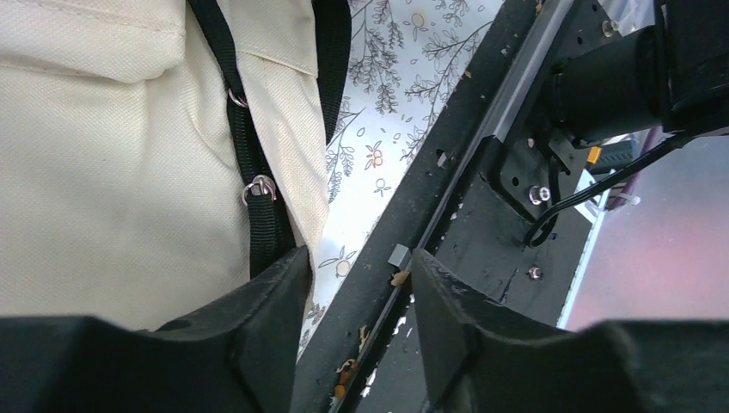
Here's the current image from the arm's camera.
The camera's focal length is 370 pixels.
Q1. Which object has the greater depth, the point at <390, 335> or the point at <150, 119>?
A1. The point at <390, 335>

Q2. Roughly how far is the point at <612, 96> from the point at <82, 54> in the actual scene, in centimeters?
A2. Approx. 27.6 centimeters

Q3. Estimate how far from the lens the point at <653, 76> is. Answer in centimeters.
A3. Approx. 21.4 centimeters

